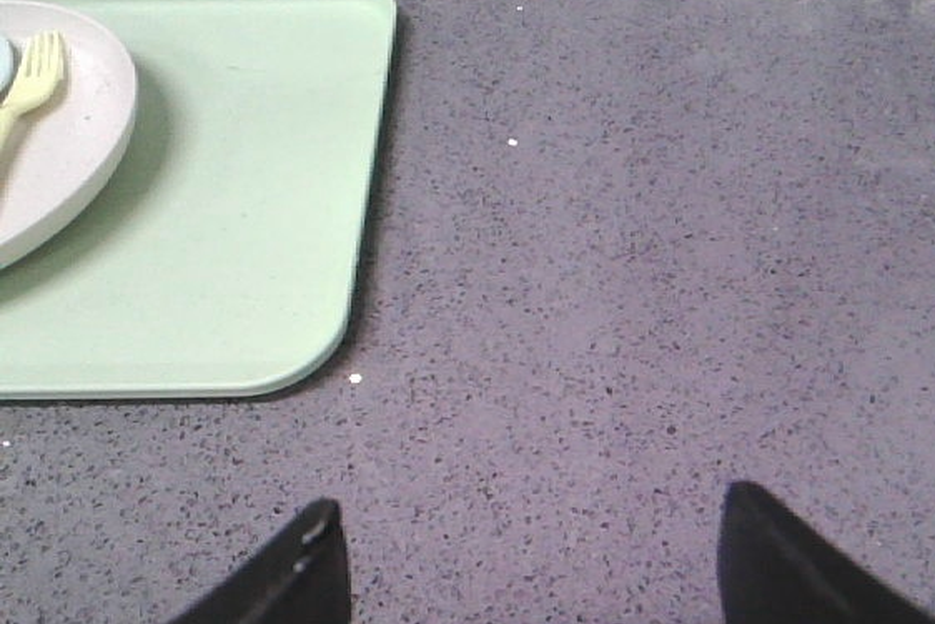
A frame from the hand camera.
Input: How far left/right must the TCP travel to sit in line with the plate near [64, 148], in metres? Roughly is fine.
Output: left by 0.22 m
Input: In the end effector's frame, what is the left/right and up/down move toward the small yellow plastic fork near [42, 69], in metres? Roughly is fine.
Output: left by 0.25 m, up by 0.05 m
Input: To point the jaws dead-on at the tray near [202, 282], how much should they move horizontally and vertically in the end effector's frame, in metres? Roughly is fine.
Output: left by 0.14 m, down by 0.03 m
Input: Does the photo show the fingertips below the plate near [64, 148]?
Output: yes
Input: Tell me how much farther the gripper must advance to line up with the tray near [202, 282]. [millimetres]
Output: 220 mm
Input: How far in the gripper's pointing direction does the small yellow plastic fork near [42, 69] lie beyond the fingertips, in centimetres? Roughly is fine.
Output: 33 cm
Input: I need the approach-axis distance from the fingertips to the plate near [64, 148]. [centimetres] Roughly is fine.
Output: 29 cm
